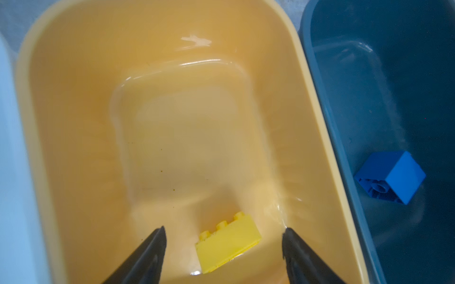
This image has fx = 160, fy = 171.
### If the blue brick located at x=391, y=175 were moved to the opposite side of the gripper, would it then be to the left of the gripper from the camera's view?
A. no
B. yes
B

### Which direction in the camera image, right or left, would you advise sending the gripper so it ends up farther from the blue brick located at x=391, y=175?
A. left
B. right
A

